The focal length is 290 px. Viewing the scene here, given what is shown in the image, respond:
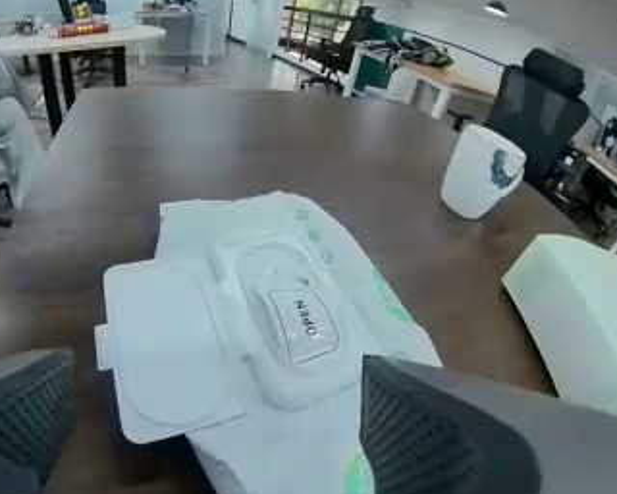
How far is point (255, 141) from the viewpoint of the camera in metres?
0.359

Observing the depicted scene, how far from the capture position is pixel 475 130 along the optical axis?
32.4 cm

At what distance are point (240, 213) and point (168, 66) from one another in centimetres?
458.9

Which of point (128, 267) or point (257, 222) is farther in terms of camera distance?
point (257, 222)

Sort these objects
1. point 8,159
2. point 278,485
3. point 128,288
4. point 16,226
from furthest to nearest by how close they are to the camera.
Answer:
point 8,159, point 16,226, point 128,288, point 278,485

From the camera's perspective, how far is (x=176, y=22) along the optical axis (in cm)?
336.1

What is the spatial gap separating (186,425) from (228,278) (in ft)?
0.249

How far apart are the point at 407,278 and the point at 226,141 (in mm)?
257

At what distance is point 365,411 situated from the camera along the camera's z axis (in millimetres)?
86

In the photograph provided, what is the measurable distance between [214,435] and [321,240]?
127 millimetres

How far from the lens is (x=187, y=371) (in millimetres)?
115

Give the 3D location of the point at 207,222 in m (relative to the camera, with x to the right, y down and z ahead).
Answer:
(-0.063, -0.015, 0.177)

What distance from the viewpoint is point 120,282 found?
0.428 feet

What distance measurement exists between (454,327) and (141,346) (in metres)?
0.221

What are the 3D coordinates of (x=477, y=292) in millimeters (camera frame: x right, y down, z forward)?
(156, 42, 268)

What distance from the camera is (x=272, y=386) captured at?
0.407 ft

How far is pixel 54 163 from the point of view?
22.1 centimetres

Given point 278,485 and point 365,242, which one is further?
point 365,242

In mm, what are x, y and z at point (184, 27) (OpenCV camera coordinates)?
(-1732, -3432, 3503)

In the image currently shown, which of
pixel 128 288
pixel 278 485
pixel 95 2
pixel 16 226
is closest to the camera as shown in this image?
pixel 278 485

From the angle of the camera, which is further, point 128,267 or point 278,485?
point 128,267

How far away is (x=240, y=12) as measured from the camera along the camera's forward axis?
479.0 centimetres

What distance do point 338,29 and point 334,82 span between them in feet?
4.449
